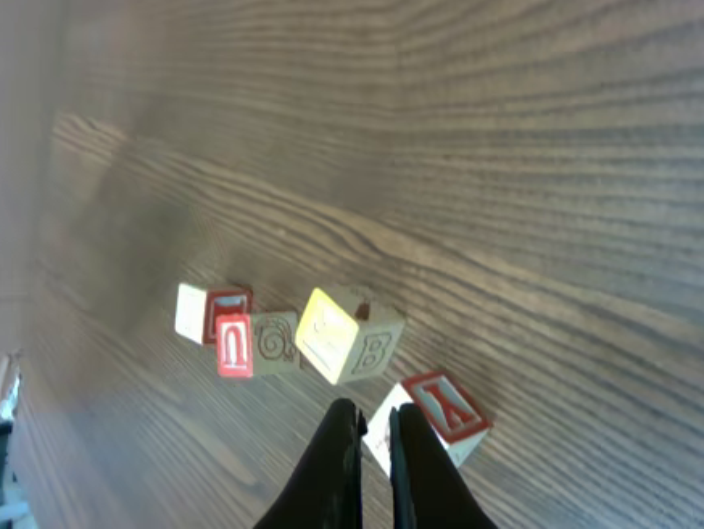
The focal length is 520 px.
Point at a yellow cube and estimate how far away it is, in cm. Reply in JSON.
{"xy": [350, 326], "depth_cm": 20.7}
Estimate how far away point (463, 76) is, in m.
0.212
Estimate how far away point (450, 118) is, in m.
0.215
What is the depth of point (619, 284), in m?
0.168
